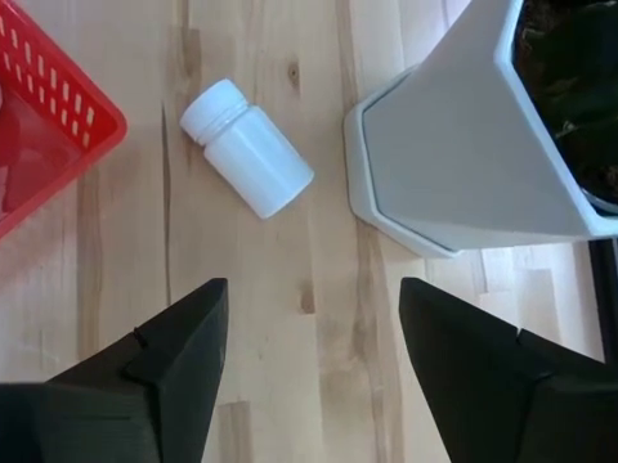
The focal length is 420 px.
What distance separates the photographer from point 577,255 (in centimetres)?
37.3

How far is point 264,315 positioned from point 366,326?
70mm

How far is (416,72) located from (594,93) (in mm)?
81

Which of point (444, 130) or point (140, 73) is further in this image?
point (140, 73)

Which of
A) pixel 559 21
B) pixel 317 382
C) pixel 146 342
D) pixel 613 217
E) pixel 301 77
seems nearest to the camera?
pixel 146 342

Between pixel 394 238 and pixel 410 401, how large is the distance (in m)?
0.108

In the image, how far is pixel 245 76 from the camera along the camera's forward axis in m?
0.257

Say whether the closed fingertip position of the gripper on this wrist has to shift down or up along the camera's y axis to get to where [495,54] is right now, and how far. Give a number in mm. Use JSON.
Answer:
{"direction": "up", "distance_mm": 82}

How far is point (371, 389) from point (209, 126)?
7.33 inches

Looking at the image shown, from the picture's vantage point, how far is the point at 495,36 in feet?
0.520

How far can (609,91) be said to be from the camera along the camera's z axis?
16.1cm

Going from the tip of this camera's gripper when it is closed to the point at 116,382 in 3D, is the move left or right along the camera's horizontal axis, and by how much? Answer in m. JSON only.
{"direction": "left", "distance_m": 0.031}

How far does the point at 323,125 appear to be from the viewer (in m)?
0.277

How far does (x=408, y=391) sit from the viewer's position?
279 millimetres

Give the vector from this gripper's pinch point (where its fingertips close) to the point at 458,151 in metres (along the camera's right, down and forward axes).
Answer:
(0.061, -0.053, 0.078)

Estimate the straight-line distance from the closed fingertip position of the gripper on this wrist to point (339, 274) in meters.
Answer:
0.159

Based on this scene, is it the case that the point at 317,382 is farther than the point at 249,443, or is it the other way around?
the point at 317,382

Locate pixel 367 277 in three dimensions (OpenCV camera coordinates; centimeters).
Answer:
(3.8, 3.0, 27.7)

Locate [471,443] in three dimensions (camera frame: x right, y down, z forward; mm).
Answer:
(29, 38, 77)

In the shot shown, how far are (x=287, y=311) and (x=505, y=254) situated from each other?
189 millimetres

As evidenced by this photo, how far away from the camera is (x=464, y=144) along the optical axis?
0.603 feet

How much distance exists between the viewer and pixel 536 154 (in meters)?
0.159

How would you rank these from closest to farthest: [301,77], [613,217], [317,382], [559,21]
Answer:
[613,217]
[559,21]
[317,382]
[301,77]

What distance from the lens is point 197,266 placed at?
0.229m

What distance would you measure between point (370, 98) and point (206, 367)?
22.2cm

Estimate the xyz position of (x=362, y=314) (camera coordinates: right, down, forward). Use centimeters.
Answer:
(3.4, 5.3, 27.1)
